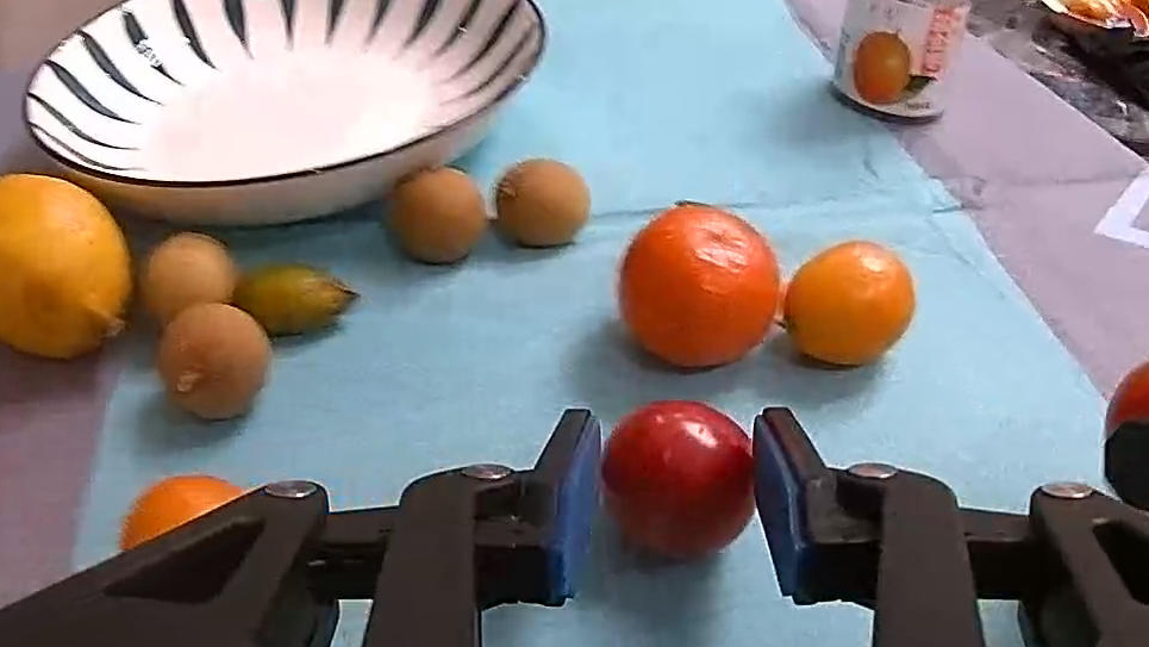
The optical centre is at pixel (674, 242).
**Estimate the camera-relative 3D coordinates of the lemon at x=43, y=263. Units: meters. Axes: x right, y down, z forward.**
(-0.150, 0.009, 0.176)

